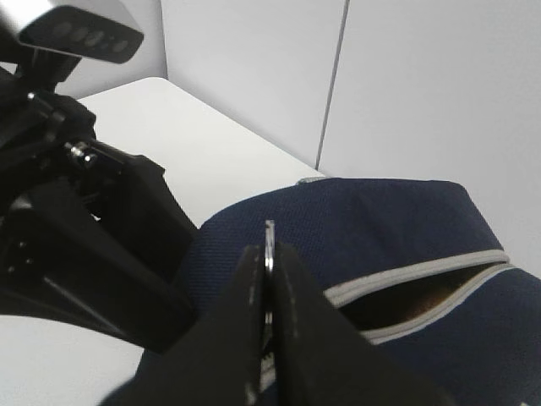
Operator: Estimate how far from the lens the point at column 247, row 119 is. (Unit: inches) Format: JSON
Robot: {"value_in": 27.7}
Operator: How far does the point at column 496, row 14 lie from the point of view of this shot? (Unit: inches) Format: JSON
Robot: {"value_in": 14.5}
Operator: Work out whether the point at column 193, row 139 or the point at column 414, row 135 is the more distant one. Format: JSON
Robot: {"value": "point at column 193, row 139"}
Operator: Tell me the distance from the camera to the point at column 389, row 96. (Unit: inches) Format: JSON
Robot: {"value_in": 18.9}
Operator: Is the point at column 339, row 88 more than 40 in from where the picture was taken? Format: JSON
Robot: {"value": false}
Operator: For this image, determine the depth of the point at column 407, row 129. (Unit: inches) Format: JSON
Robot: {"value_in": 19.0}
